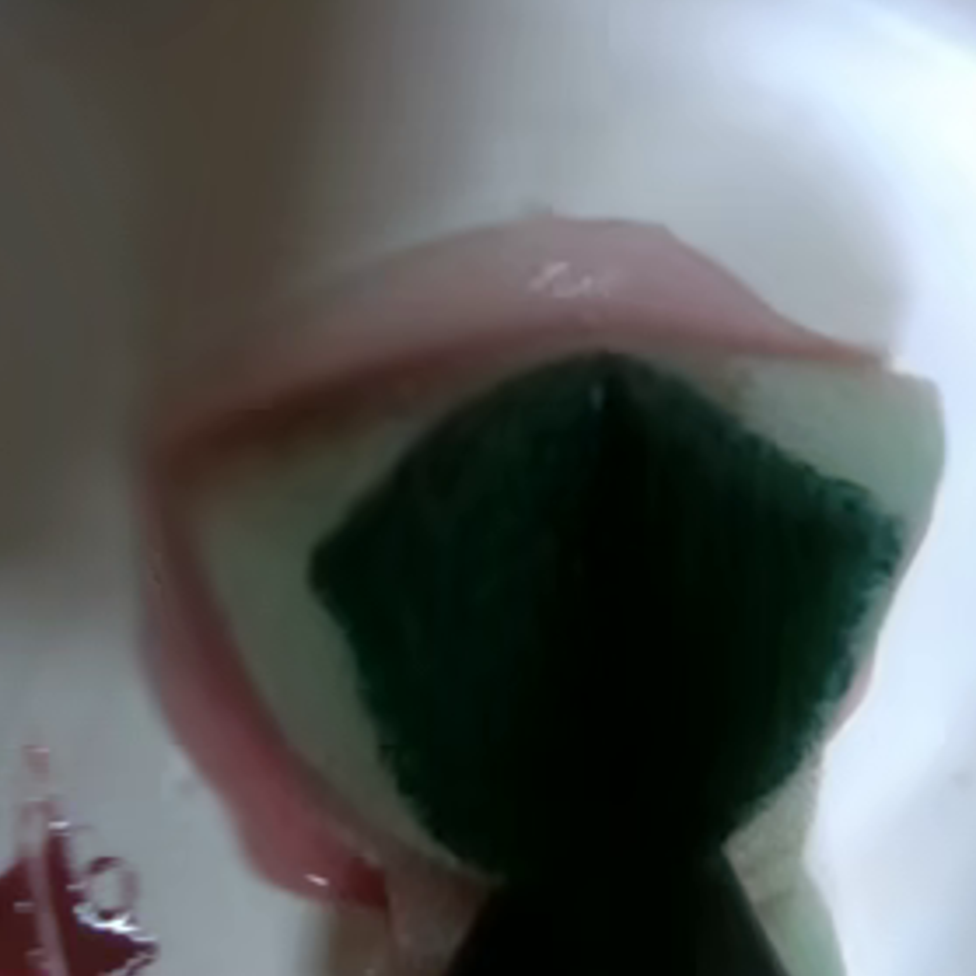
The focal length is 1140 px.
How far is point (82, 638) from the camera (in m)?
0.087
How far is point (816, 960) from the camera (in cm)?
13.1
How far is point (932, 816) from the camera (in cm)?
12.7
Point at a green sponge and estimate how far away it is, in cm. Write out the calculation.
Position in the image: (603, 578)
Opposite edges: (410, 803), (771, 441)
Span in the image = sqrt((771 - 410)^2 + (803 - 441)^2) = 511 px
Actual span: about 4.2 cm
Distance = focal length * actual span / span in the image = 1140 * 4.2 / 511 = 9.4 cm
